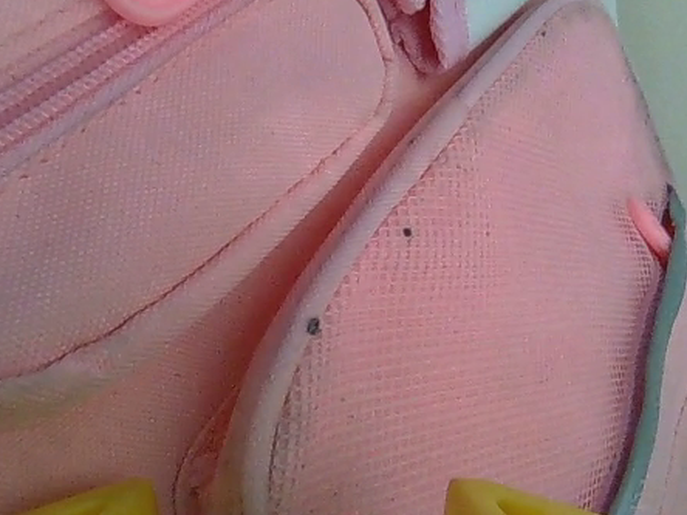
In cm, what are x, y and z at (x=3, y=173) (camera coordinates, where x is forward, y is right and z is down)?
(7.3, -4.3, -1.1)

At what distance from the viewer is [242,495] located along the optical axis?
0.089 m

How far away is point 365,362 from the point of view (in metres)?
0.106

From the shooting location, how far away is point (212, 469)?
95 mm

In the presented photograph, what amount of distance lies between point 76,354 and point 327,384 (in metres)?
0.040

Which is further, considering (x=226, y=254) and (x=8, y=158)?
(x=226, y=254)

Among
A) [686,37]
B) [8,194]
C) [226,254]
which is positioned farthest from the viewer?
[686,37]

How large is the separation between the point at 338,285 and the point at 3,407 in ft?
0.180

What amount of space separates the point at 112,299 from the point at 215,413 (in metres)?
0.030

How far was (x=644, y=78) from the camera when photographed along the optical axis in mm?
632

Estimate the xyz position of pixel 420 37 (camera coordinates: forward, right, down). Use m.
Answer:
(0.143, 0.017, -0.050)

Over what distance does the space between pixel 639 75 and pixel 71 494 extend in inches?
26.67

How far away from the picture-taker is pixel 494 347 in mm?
133

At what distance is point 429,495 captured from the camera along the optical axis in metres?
0.112

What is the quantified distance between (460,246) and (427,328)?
20 mm

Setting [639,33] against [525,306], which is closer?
[525,306]

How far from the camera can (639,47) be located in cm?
63.3

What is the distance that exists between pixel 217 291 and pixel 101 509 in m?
0.035

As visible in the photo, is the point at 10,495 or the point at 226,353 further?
the point at 226,353

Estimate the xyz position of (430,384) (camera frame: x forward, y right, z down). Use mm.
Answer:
(117, 17, 24)

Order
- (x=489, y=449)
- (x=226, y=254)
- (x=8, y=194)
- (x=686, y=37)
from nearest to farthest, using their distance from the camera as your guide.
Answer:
1. (x=8, y=194)
2. (x=226, y=254)
3. (x=489, y=449)
4. (x=686, y=37)

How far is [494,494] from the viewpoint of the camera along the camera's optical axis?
3.32 inches

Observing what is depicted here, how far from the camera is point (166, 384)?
0.309ft
